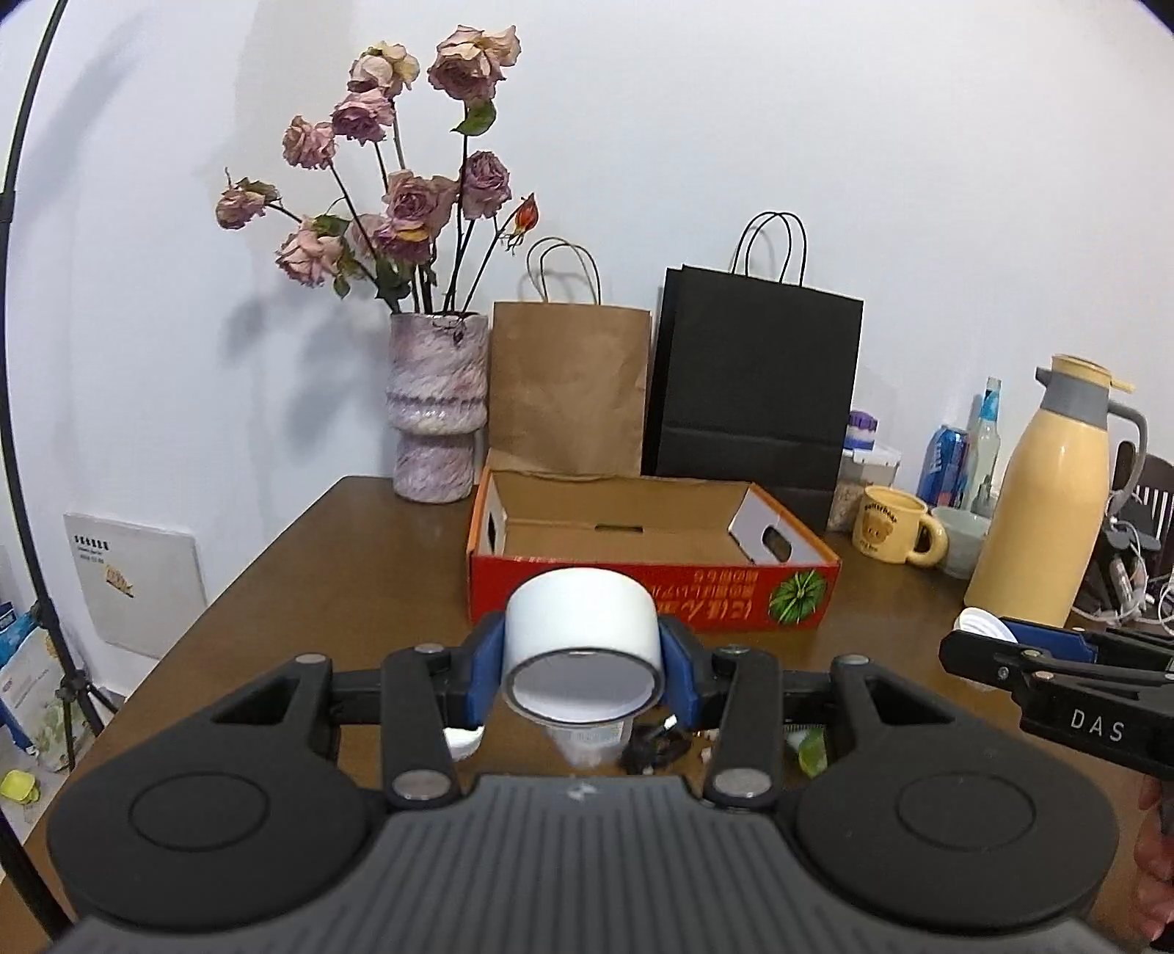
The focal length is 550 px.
Is the white tape roll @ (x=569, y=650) skinnier than 2.2 cm?
1: Yes
2: No
2: No
The white tape roll doesn't move, so does the orange-edged cardboard box @ (x=670, y=544) have to travel farther from the camera or closer to the camera to get to it?
1: closer
2: farther
1: closer
